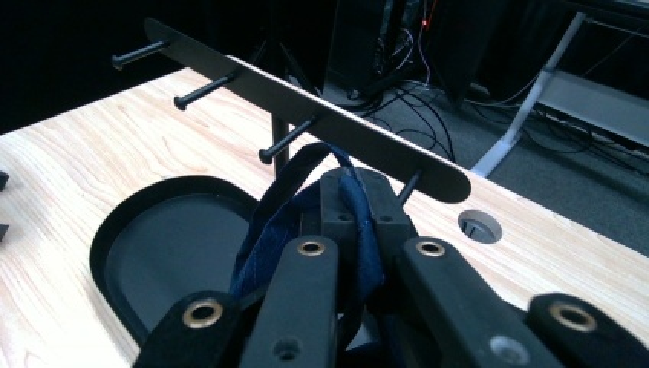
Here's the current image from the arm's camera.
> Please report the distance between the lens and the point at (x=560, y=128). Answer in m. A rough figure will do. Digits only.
1.67
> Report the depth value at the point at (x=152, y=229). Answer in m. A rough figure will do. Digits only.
0.34
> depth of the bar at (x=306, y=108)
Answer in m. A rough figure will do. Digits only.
0.19
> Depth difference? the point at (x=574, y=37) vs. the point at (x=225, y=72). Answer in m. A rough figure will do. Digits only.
1.00
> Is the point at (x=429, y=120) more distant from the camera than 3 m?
no
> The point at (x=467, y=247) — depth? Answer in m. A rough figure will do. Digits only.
0.36
